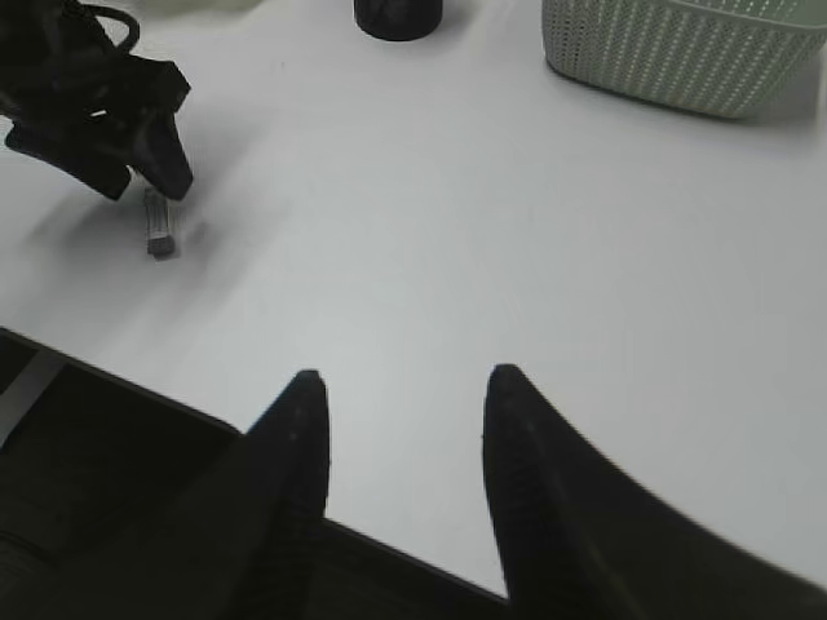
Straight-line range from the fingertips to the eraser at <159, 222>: thirty-two centimetres.
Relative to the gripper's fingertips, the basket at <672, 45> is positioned eighteen centimetres to the right, four centimetres up and thirty-four centimetres forward.
